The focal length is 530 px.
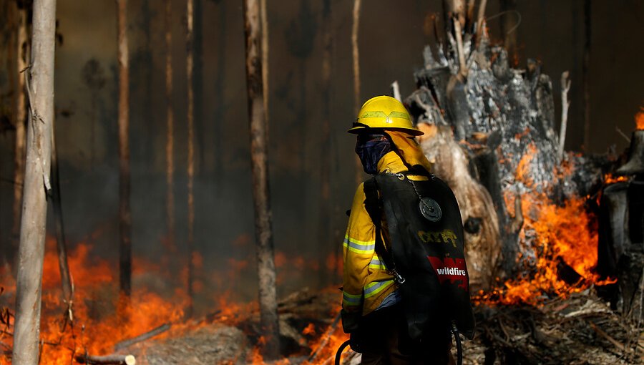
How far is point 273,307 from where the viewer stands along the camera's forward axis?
35.7 ft

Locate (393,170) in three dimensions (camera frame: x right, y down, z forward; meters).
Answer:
(0.44, -0.07, 3.33)

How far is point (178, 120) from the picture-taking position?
34500 mm

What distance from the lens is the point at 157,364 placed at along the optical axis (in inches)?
394

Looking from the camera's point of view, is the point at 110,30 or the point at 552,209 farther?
the point at 110,30

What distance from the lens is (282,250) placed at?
3095cm

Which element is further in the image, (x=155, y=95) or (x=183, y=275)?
(x=155, y=95)

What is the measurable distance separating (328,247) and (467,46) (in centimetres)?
2053

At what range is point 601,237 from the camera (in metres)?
8.43

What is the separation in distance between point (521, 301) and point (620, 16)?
20.7m

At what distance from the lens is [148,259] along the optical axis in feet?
93.0

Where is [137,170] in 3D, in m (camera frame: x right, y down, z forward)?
(-11.53, -0.74, 33.28)

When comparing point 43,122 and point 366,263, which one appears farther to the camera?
point 43,122

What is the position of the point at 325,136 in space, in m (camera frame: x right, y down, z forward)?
(0.15, -2.19, 25.28)

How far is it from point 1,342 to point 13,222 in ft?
37.8

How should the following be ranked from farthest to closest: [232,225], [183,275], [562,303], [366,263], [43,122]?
1. [232,225]
2. [183,275]
3. [562,303]
4. [43,122]
5. [366,263]

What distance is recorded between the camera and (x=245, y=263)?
2961cm

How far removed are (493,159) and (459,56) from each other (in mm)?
2193

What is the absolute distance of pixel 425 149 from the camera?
8.68 metres

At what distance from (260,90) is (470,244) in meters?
5.38

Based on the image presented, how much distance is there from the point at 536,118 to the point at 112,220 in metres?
25.9

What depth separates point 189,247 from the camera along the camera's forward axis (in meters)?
23.0

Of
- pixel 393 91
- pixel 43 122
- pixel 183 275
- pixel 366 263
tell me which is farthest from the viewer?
pixel 183 275
